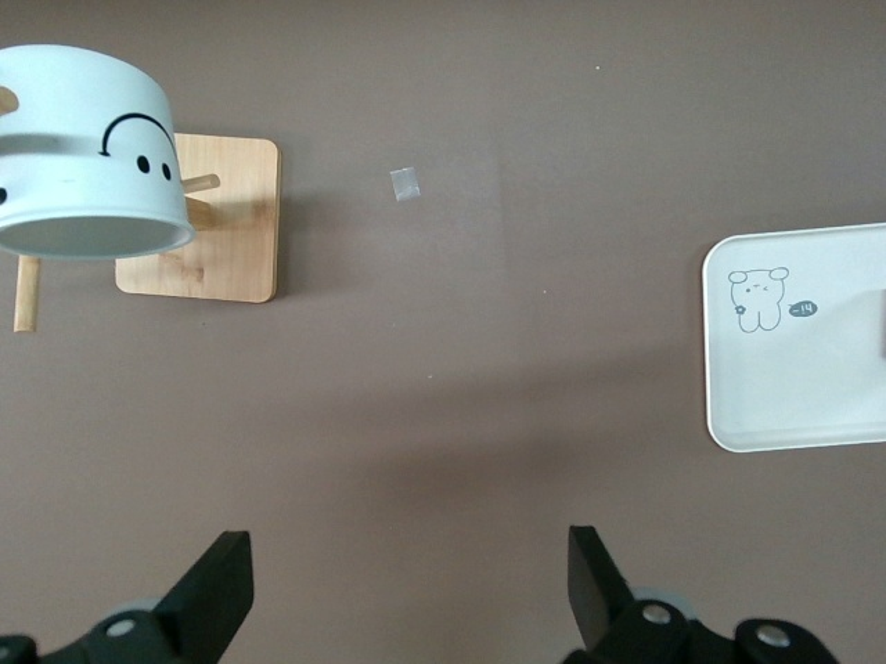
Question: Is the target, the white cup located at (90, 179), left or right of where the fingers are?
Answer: left

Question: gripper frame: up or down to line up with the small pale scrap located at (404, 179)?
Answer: up

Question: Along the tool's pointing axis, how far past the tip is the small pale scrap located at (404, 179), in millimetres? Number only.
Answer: 382

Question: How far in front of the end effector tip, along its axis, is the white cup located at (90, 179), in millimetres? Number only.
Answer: 100

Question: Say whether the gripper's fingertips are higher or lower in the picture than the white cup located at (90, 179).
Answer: lower

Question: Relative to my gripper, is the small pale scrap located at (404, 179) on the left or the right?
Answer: left

